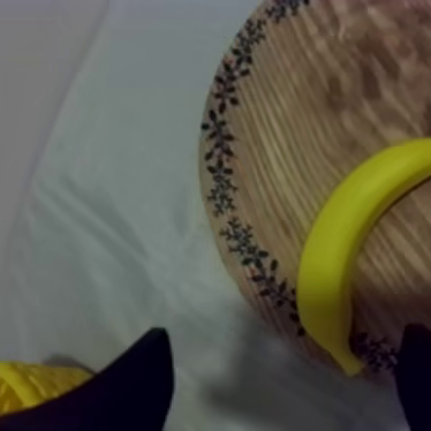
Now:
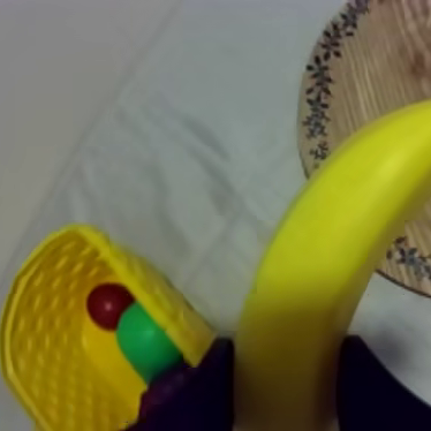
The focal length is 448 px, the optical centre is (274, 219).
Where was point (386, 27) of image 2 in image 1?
[287, 52]
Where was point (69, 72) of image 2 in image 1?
out of view
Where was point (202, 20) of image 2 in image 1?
[92, 88]
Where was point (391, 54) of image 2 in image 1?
[298, 87]
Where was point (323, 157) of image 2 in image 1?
[236, 237]
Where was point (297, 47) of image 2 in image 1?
[191, 101]
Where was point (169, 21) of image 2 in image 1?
[60, 97]
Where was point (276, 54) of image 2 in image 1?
[169, 115]
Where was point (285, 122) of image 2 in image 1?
[191, 197]
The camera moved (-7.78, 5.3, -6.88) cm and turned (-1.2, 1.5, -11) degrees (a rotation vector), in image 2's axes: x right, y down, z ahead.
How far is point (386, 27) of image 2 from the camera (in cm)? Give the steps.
Match in image 1: (287, 52)
Lens distortion: too large to triangulate
Estimated depth ≈ 37.6 cm
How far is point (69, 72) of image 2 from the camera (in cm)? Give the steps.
Match in image 1: out of view, so can't triangulate
Estimated depth ≈ 40.4 cm
